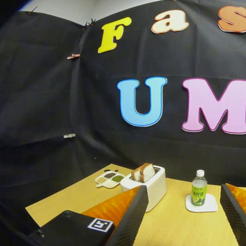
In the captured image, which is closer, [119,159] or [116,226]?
[116,226]

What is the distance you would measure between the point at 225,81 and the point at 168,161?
2.046 feet

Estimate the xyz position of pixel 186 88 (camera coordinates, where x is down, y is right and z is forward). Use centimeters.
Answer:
(-21.4, 31.8, 71.8)

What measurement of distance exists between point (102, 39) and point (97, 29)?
20.2cm

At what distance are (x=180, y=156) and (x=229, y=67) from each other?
2.099 feet

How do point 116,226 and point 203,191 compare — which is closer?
point 116,226

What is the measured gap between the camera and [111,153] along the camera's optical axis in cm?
117.1

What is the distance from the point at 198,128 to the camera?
71.3cm

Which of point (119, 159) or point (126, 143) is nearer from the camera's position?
point (126, 143)

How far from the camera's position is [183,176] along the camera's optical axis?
0.816 meters

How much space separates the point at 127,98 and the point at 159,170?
1.773 ft

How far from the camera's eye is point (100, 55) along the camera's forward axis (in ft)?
3.525

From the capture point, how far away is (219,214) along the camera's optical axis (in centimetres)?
39.5

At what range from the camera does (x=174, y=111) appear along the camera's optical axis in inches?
30.75

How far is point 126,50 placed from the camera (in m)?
0.922

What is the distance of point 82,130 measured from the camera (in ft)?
4.210

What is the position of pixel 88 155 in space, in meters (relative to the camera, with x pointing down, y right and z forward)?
(0.315, -0.329, 1.310)

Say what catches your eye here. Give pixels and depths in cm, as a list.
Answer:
- white square coaster (210, 206): 45.5 cm
